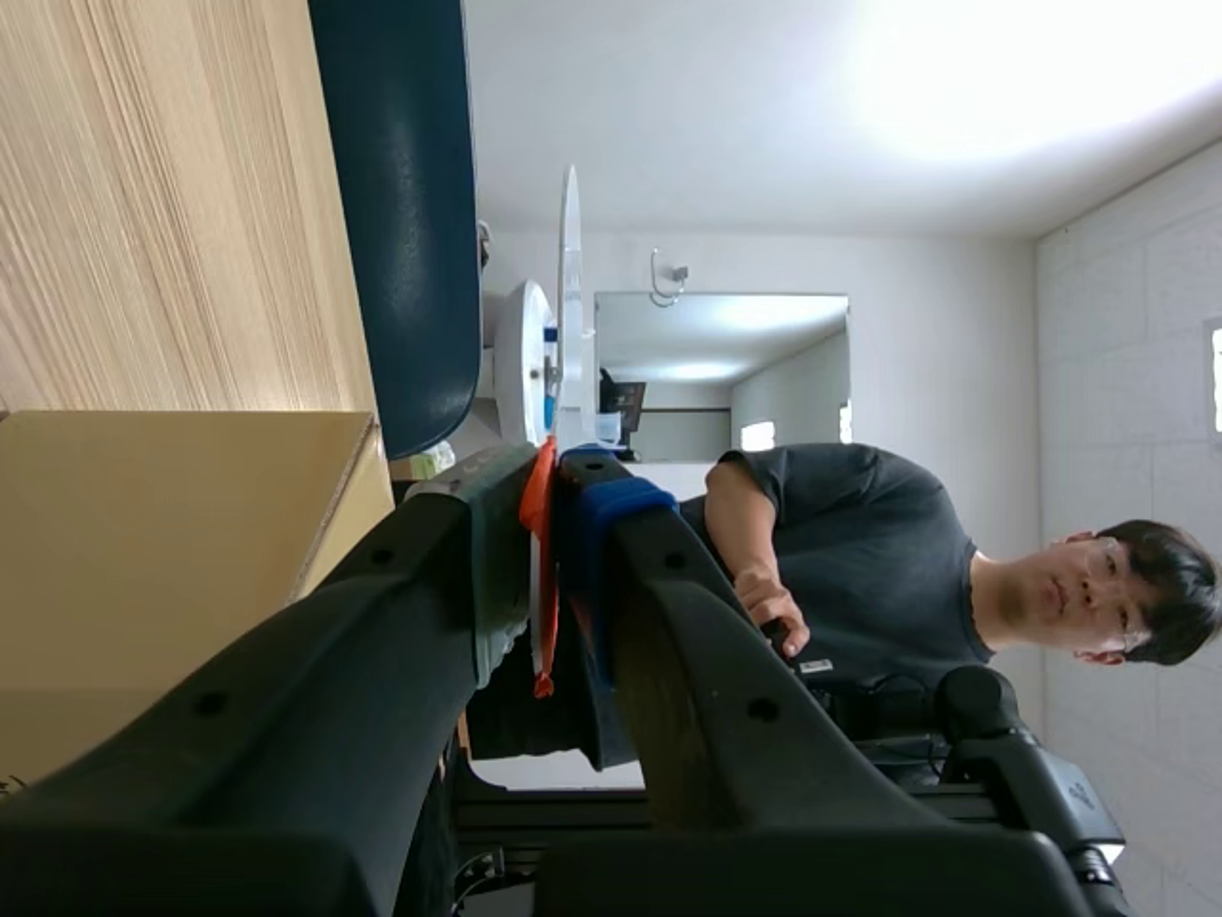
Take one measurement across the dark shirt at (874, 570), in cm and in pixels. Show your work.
Physical span ≈ 35.6 cm
Edge pixels: (826, 444), (915, 676)
Apparent span = √((915 - 826)² + (676 - 444)²) = 248 px
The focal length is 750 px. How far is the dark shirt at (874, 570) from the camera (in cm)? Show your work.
Distance = focal length × physical span / apparent span = 750 × 35.6 / 248 = 107.7 cm
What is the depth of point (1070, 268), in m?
2.55
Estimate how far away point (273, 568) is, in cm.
16.7
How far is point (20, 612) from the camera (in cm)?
15.4
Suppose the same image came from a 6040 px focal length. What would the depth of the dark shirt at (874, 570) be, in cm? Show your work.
Distance = focal length × physical span / apparent span = 6040 × 35.6 / 248 = 867.0 cm
